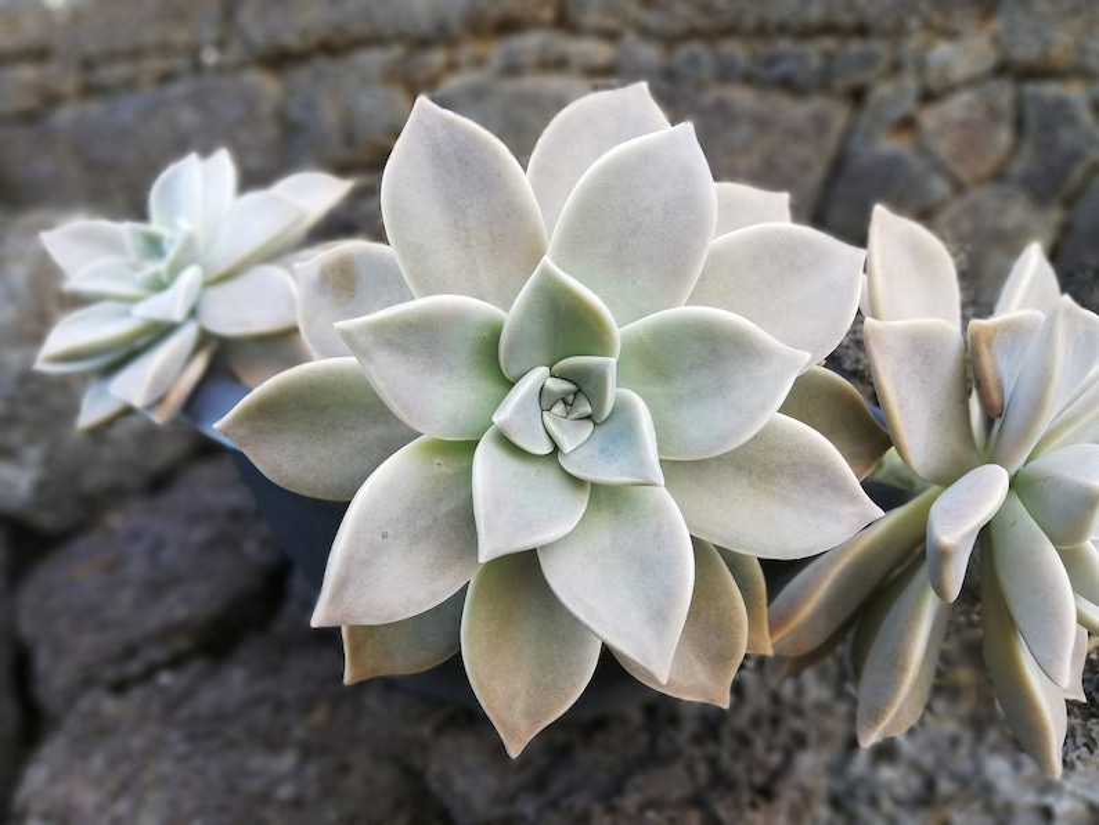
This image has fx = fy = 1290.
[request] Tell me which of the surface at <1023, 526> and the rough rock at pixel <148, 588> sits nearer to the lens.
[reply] surface at <1023, 526>
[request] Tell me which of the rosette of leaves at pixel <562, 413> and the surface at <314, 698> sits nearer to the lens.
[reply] rosette of leaves at pixel <562, 413>
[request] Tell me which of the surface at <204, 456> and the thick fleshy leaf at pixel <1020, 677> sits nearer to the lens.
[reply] thick fleshy leaf at pixel <1020, 677>
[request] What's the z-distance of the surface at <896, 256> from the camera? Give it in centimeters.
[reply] 24.3
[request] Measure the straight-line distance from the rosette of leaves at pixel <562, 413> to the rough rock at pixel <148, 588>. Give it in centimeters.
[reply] 21.6
